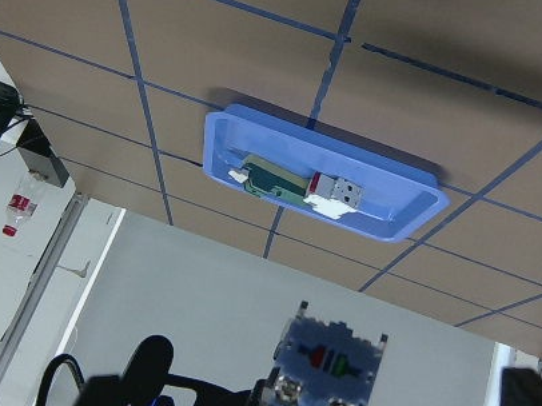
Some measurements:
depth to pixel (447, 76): 60.2 centimetres.
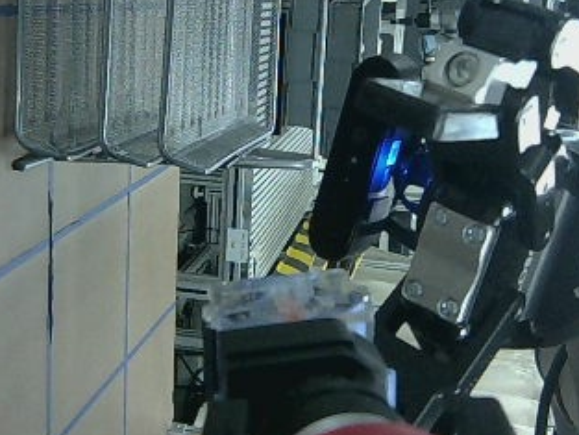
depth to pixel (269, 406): 16.2 centimetres.
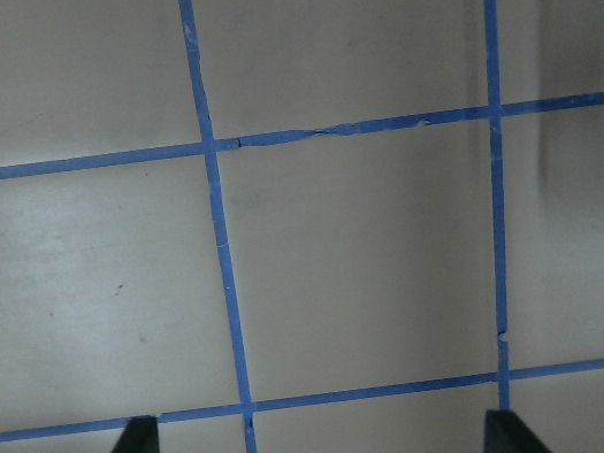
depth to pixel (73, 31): 41.4 centimetres.
